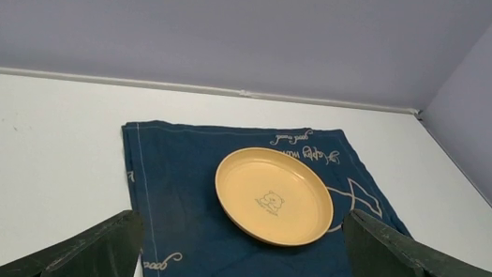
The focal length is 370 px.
Lateral shift needed to align the end effector with the blue cloth at (211, 276) in m?
left 0.052 m

How much does the wrist need to advance for the fingertips to be even with the blue cloth at (211, 276) in m?
0.113 m

